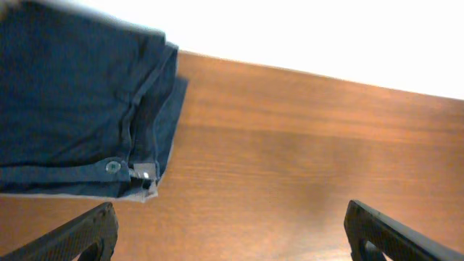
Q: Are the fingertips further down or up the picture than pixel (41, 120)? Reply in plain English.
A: The fingertips are further down in the picture.
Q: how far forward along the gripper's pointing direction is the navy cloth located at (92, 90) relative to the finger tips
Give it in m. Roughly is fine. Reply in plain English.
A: The approach-axis offset between the TCP and the navy cloth located at (92, 90) is 0.26 metres.
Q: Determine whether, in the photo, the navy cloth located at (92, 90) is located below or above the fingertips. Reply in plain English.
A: In the photo, the navy cloth located at (92, 90) is above the fingertips.
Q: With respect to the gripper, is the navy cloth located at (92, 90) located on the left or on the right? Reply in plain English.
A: With respect to the fingers, the navy cloth located at (92, 90) is located on the left.
